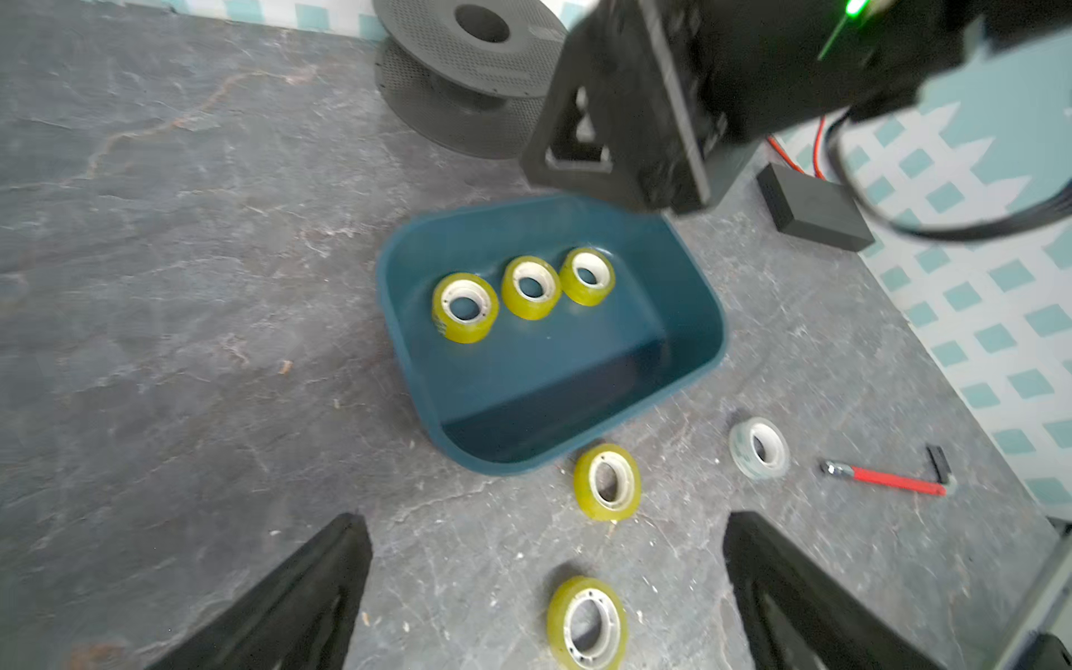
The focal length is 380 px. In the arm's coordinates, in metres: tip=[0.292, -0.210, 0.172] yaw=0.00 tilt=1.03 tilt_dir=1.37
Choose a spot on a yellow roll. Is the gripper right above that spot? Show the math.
Yellow roll: at (526, 266)
Where the gripper would land: (456, 550)
Gap right in the picture ≈ 0.034 m
Gap up in the picture ≈ 0.195 m
Picture right, in the arm's axes = (cos(yaw), sin(yaw)) = (cos(0.00), sin(0.00)) = (1.000, 0.000)
Picture up, in the arm's axes = (-sin(yaw), cos(yaw)) = (0.000, 1.000)
Move = gap right × picture right + gap up × picture up = 0.034 × (1.000, 0.000) + 0.195 × (0.000, 1.000) = (0.034, 0.195) m
Goal = tip + move = (0.292, -0.210) + (0.034, 0.195) = (0.326, -0.015) m
Length of the move = √(0.034² + 0.195²) = 0.198 m
Lined up (within 0.02 m)? 0.198 ≥ 0.02, so no
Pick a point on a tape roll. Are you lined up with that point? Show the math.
Tape roll: at (459, 287)
Where the gripper would land: (456, 550)
Gap right in the picture ≈ -0.018 m
Gap up in the picture ≈ 0.164 m
Picture right, in the arm's axes = (cos(yaw), sin(yaw)) = (cos(0.00), sin(0.00)) = (1.000, 0.000)
Picture up, in the arm's axes = (-sin(yaw), cos(yaw)) = (0.000, 1.000)
Move = gap right × picture right + gap up × picture up = -0.018 × (1.000, 0.000) + 0.164 × (0.000, 1.000) = (-0.018, 0.164) m
Goal = tip + move = (0.292, -0.210) + (-0.018, 0.164) = (0.274, -0.046) m
Length of the move = √((-0.018)² + 0.164²) = 0.165 m
Lined up (within 0.02 m)? 0.165 ≥ 0.02, so no
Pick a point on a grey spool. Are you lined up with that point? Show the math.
Grey spool: at (482, 127)
Where the gripper would land: (456, 550)
Gap right in the picture ≈ -0.015 m, after correcting for the viewing angle (in raw pixels, the point is right of the landing spot)
Gap up in the picture ≈ 0.363 m
Picture right, in the arm's axes = (cos(yaw), sin(yaw)) = (cos(0.00), sin(0.00)) = (1.000, 0.000)
Picture up, in the arm's axes = (-sin(yaw), cos(yaw)) = (0.000, 1.000)
Move = gap right × picture right + gap up × picture up = -0.015 × (1.000, 0.000) + 0.363 × (0.000, 1.000) = (-0.015, 0.363) m
Goal = tip + move = (0.292, -0.210) + (-0.015, 0.363) = (0.277, 0.153) m
Length of the move = √((-0.015)² + 0.363²) = 0.363 m
Lined up (within 0.02 m)? 0.363 ≥ 0.02, so no
